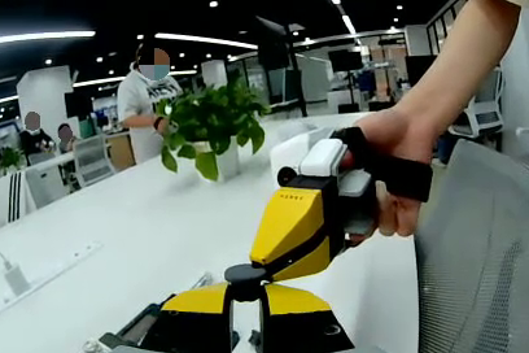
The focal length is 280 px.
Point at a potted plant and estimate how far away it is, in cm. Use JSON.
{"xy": [214, 121], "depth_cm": 74.0}
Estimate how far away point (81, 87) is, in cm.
499.7
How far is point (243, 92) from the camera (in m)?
0.79
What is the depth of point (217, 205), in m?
0.65
